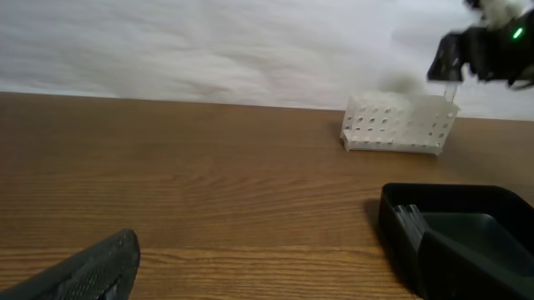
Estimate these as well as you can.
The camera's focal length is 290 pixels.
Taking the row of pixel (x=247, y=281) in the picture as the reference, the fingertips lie above it.
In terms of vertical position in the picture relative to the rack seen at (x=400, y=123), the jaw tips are further down.
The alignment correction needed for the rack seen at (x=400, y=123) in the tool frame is 19.9 centimeters to the right and 11.4 centimeters down.
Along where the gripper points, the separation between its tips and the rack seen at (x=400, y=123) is 38.5 centimeters.
